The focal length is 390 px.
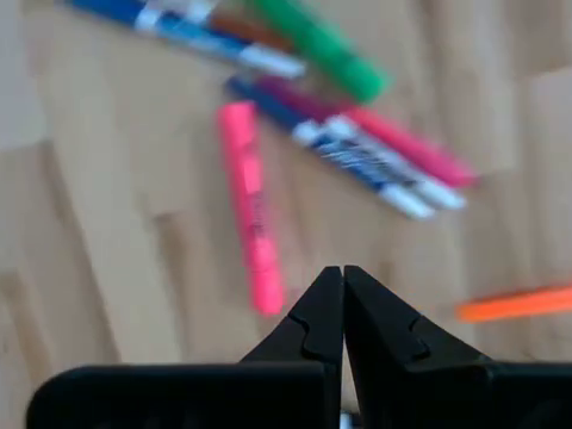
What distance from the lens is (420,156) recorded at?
0.217 m

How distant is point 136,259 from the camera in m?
0.233

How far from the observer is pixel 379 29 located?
21.2 cm

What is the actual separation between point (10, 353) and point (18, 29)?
0.621 feet

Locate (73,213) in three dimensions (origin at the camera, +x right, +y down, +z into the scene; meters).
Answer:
(-0.123, 0.000, 0.231)

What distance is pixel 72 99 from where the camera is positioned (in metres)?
0.223

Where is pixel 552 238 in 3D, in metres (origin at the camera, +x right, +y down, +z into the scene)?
(0.160, 0.015, 0.223)

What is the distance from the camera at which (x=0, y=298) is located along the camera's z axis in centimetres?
23.9

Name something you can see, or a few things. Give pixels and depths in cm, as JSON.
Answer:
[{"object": "orange marker", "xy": [532, 303], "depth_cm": 22.2}, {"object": "pink marker", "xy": [250, 204], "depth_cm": 21.0}]

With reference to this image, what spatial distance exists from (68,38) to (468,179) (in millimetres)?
239

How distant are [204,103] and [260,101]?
0.108 ft

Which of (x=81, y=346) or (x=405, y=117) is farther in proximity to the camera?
(x=81, y=346)

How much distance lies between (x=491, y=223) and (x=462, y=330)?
6.8cm

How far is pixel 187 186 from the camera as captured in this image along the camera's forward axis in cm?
22.7

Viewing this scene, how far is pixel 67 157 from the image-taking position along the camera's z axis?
227 mm

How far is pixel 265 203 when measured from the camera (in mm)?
225

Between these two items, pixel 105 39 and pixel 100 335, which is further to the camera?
pixel 100 335

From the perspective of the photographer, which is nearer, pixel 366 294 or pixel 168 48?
pixel 366 294
